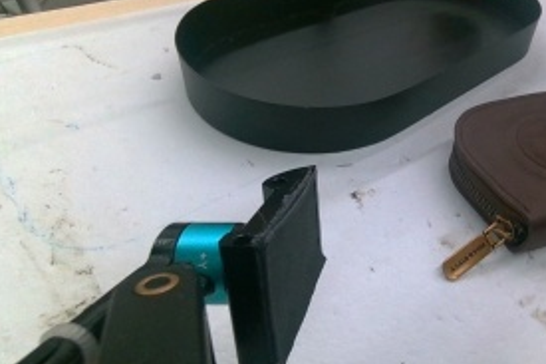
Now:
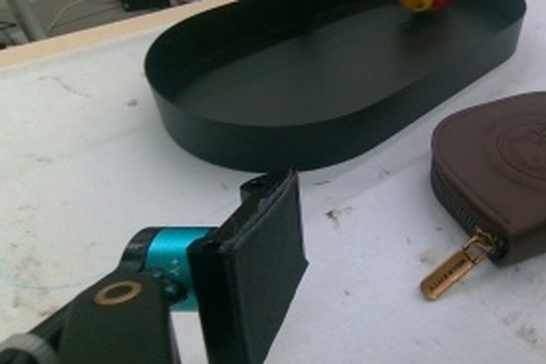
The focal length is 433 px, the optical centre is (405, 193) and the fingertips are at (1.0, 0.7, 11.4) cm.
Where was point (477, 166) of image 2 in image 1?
[498, 157]
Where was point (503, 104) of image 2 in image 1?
[520, 101]
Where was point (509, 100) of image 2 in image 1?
[525, 97]
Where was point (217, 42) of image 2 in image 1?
[240, 23]
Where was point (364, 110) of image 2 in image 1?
[390, 97]
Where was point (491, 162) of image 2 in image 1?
[512, 154]
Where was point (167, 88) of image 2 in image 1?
[194, 63]
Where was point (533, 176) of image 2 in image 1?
out of view
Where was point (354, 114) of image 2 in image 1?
[381, 100]
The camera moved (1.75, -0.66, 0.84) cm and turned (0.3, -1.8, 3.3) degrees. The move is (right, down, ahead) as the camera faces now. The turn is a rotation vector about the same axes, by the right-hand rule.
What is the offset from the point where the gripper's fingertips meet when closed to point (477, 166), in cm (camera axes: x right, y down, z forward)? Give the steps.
In image 1: (498, 157)
Lens distortion: small
Without the rotation = (498, 157) rotated by (-0.3, 1.8, -3.3) degrees = (510, 153)
Parallax in x = 510 − 477 = 33 px
Pixels from centre = 510 − 405 = 105 px
Depth = (focal length × move right − pixels from centre × move ahead) ÷ parallax = (433 × 1.75 − 105 × 0.84) ÷ 33 = (757.75 − 88.2) ÷ 33 = 669.55 ÷ 33 = 20.3 cm
Right of the camera = (x − centre x) × depth ÷ focal length = (477 − 405) × 20.3 ÷ 433 = 3.4 cm
Down from the camera = (y − centre y) × depth ÷ focal length = (166 − 193) × 20.3 ÷ 433 = -1.3 cm
From the fingertips = (right, down, depth) − fingertips = (3.4, -1.3, 20.3) − (1.0, 0.7, 11.4) = (2.4, -2.0, 8.9) cm
Between the fingers? no
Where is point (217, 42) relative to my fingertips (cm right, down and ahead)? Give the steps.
In image 1: (240, 23)
Lens distortion: small
Without the rotation = (240, 23) rotated by (-0.3, 1.8, -3.3) degrees = (246, 37)
Parallax in x = 246 − 217 = 29 px
Pixels from centre = 246 − 405 = -159 px
Depth = (focal length × move right − pixels from centre × move ahead) ÷ parallax = (433 × 1.75 − (-159) × 0.84) ÷ 29 = (757.75 − (-133.56)) ÷ 29 = 891.31 ÷ 29 = 30.7 cm
Right of the camera = (x − centre x) × depth ÷ focal length = (217 − 405) × 30.7 ÷ 433 = -13.3 cm
Down from the camera = (y − centre y) × depth ÷ focal length = (42 − 193) × 30.7 ÷ 433 = -10.7 cm
From the fingertips = (right, down, depth) − fingertips = (-13.3, -10.7, 30.7) − (1.0, 0.7, 11.4) = (-14.3, -11.4, 19.3) cm
Between the fingers? no
